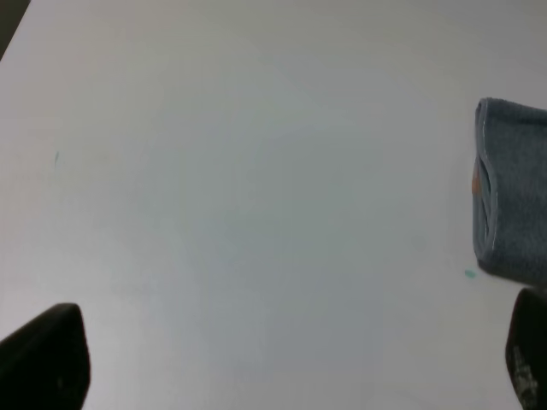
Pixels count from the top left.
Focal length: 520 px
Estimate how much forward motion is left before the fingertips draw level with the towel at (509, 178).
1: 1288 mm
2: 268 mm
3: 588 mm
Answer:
2
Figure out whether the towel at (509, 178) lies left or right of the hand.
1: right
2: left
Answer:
1
